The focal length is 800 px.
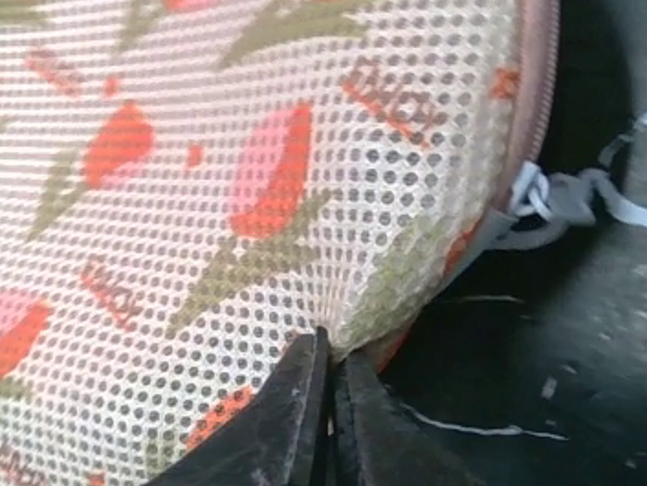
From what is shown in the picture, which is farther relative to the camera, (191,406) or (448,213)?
(191,406)

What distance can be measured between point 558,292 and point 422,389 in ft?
0.126

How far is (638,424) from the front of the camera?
0.153 meters

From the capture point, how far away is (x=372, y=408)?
10.5 cm

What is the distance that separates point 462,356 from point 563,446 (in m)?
0.029

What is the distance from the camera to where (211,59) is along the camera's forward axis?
16.9 cm

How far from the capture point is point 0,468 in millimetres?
176

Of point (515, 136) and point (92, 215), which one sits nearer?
point (515, 136)

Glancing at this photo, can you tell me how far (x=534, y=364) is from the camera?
0.544 ft

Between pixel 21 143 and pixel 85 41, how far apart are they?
0.031m

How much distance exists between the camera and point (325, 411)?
0.128 m

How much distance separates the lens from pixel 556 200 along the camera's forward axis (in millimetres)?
166

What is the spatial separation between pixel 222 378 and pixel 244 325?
1.1cm

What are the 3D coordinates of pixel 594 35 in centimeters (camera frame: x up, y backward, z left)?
(4.3, -16.4, -5.7)

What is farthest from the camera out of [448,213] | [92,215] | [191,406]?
[92,215]

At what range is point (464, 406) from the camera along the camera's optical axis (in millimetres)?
174

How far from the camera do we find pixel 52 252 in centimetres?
18.6

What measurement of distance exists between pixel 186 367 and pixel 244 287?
0.066 ft

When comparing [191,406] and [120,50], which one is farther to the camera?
[120,50]

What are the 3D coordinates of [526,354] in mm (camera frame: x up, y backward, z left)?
(-24, -167, -43)

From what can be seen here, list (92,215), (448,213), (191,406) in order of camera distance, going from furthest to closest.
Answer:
(92,215) → (191,406) → (448,213)

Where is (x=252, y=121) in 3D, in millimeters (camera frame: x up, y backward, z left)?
(24, -158, 14)

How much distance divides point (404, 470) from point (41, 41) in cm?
16.1
